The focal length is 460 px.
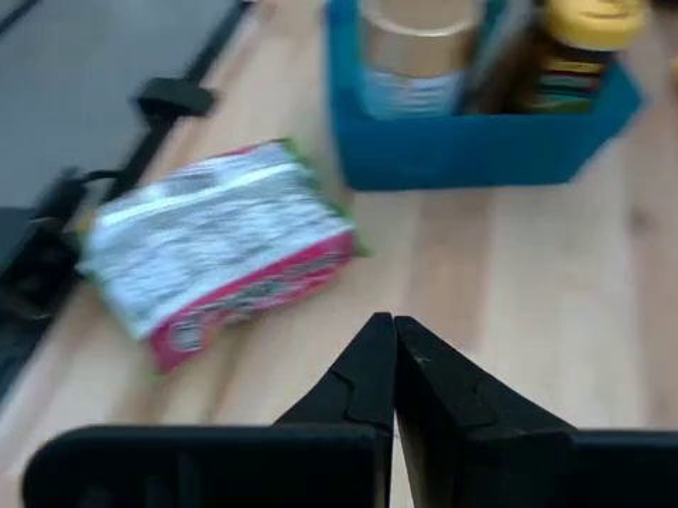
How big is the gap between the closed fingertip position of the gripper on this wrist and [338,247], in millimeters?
142

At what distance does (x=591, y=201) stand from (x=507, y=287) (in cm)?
9.6

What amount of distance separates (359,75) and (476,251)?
0.127 metres

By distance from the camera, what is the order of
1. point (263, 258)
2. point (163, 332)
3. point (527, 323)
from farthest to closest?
point (527, 323) > point (263, 258) > point (163, 332)

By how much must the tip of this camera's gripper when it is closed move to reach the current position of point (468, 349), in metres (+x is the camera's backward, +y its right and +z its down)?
(-0.141, 0.057, 0.033)

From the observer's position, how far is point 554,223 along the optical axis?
295 millimetres

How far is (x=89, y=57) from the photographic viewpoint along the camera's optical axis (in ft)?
5.701

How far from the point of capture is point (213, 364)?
24.6cm

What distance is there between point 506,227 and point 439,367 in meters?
0.238

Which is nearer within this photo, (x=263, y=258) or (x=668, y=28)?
(x=263, y=258)

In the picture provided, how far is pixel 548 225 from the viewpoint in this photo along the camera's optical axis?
294 millimetres

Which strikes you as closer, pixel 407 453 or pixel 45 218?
pixel 407 453

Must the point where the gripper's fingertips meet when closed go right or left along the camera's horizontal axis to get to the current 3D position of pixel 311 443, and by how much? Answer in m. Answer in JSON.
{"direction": "left", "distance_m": 0.016}

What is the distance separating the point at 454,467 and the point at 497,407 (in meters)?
0.010

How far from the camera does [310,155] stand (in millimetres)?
325

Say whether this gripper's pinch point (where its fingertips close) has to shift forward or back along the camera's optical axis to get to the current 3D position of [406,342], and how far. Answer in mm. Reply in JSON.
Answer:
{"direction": "back", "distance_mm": 21}

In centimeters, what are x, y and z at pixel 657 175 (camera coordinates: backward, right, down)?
(-31.6, 22.6, -5.6)

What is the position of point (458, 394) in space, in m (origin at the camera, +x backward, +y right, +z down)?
(-0.066, 0.017, 0.021)

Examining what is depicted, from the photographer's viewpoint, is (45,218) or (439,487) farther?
(45,218)

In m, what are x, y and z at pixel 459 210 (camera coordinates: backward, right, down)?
(-0.300, 0.080, -0.028)

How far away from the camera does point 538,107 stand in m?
0.270

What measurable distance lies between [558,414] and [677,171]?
0.691 feet

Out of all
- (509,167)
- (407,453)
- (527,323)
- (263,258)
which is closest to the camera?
(407,453)

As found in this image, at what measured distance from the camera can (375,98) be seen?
10.00 inches

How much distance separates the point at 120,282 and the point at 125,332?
4.7 cm

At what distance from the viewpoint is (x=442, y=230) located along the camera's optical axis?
0.956 feet

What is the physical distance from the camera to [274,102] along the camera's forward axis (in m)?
0.355
